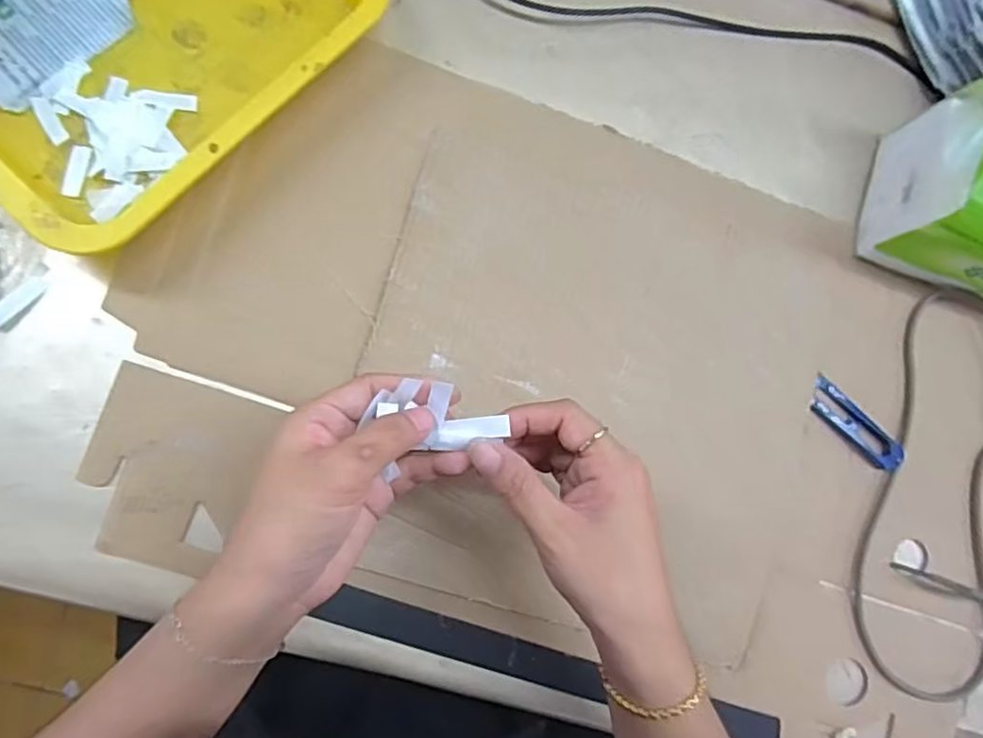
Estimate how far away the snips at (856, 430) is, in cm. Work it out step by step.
Opposite edges: (813, 387), (900, 467)
Real span ≈ 7.8 cm
Apparent span = √((900 − 813)² + (467 − 387)²) = 118 px
Focal length ≈ 660 px
Depth = focal length × real span ÷ apparent span = 660 × 7.8 ÷ 118 = 43.6 cm
